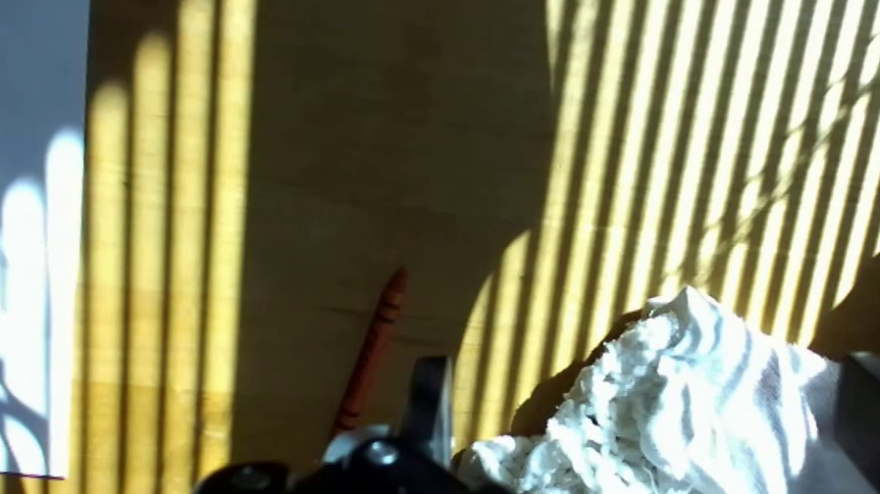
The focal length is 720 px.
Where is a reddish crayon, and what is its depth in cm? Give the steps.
Location: (369, 354)
Endpoints: (342, 431), (402, 268)
Size in the image = √((402 - 342)² + (431 - 268)²) = 174 px
Physical size ≈ 7.8 cm
Depth = focal length · physical size / size in the image = 720 · 7.8 / 174 = 32.3 cm
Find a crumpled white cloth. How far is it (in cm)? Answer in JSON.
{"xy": [705, 414], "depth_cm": 30.0}
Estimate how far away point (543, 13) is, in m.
0.301
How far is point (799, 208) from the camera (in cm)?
33.7
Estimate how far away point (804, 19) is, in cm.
31.8
